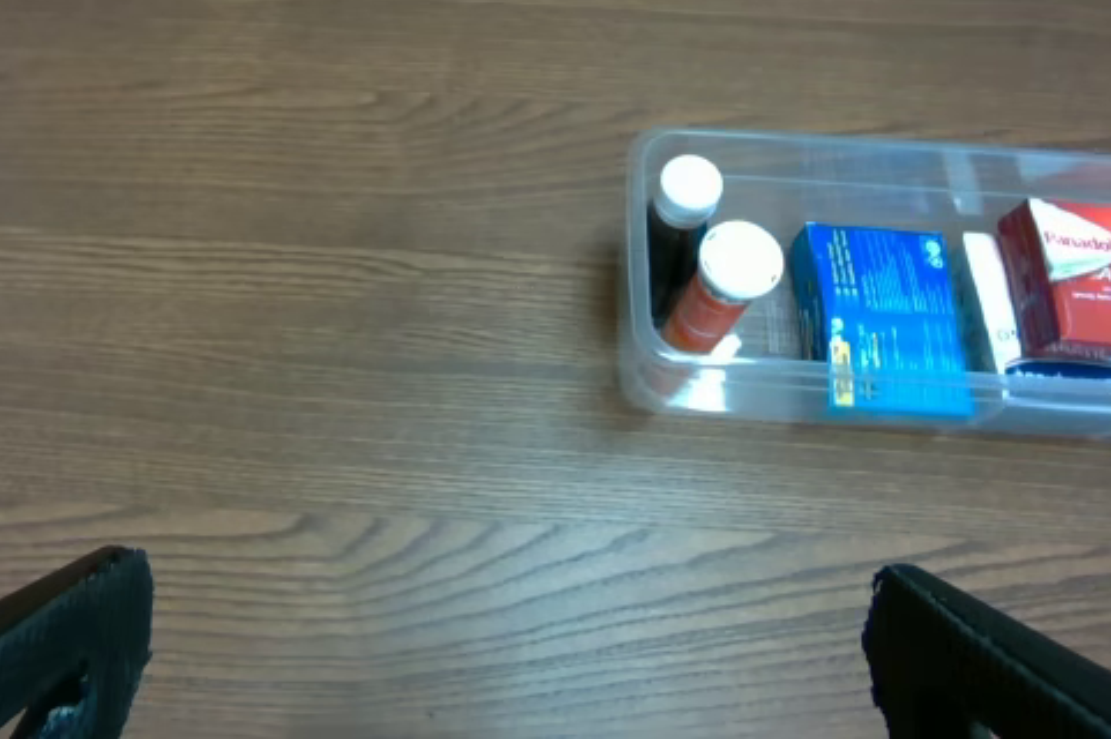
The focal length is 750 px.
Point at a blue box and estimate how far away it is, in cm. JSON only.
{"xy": [869, 273], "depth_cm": 42.5}
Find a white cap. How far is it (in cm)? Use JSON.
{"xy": [691, 183], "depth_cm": 34.8}
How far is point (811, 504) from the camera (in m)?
0.406
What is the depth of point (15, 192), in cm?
46.1
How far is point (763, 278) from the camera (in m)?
0.300
